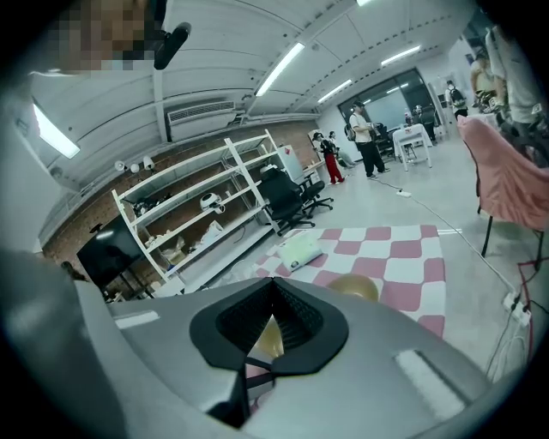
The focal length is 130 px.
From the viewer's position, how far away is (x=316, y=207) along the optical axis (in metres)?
2.61

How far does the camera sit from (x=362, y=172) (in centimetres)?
312.5

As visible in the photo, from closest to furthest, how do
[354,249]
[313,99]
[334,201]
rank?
[354,249] < [334,201] < [313,99]

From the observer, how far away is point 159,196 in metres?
1.87

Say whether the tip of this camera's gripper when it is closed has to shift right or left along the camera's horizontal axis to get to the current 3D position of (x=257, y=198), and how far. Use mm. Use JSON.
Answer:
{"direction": "left", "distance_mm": 307}

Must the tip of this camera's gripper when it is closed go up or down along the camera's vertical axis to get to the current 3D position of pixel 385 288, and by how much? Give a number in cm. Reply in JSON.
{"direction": "down", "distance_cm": 10.3}

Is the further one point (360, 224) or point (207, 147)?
point (207, 147)

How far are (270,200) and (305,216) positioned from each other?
70.8 cm

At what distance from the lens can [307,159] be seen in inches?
164.41

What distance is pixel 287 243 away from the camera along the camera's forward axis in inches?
17.07

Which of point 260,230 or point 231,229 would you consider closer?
point 231,229

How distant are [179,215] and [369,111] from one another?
261.91 inches

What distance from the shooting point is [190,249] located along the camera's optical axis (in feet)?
5.76

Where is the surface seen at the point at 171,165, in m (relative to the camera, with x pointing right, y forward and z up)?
(-1.999, 2.010, 0.956)

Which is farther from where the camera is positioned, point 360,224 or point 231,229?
point 231,229

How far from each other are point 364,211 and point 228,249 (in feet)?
7.97

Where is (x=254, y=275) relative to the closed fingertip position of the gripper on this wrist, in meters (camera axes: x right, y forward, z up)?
(-0.077, 0.385, -0.193)

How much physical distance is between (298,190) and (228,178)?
154.0 centimetres

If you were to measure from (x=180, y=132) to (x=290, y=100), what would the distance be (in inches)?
125.64

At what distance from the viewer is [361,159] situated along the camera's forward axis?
14.689 ft

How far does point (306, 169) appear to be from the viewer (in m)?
3.65

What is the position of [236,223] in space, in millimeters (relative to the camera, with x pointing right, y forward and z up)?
(-649, 2111, -144)

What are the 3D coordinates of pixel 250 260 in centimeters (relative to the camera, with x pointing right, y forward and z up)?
(-38.6, 197.5, -72.3)

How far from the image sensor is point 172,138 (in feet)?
5.92

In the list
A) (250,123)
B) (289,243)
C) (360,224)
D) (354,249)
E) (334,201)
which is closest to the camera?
(354,249)

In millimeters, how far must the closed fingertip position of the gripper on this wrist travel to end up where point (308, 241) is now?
330

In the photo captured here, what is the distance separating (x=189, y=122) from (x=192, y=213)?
164.3 centimetres
